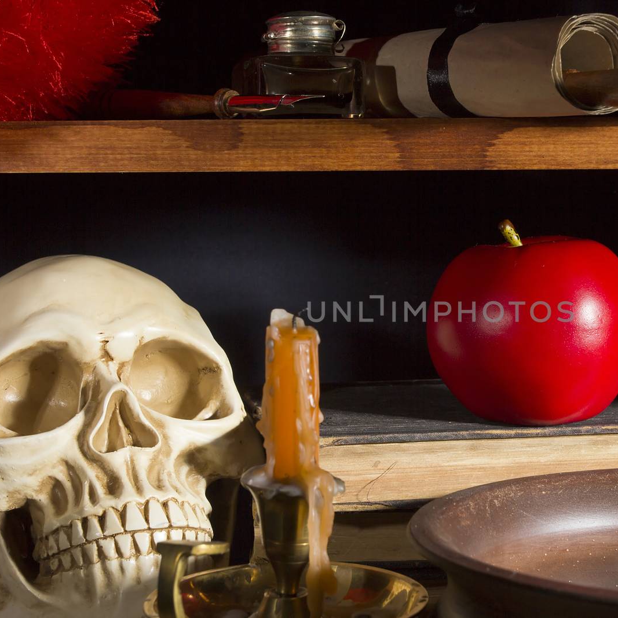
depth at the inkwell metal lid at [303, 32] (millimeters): 562
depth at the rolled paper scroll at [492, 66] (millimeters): 525
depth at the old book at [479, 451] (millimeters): 542
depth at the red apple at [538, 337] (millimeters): 541
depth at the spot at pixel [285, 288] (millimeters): 670
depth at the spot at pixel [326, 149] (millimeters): 523
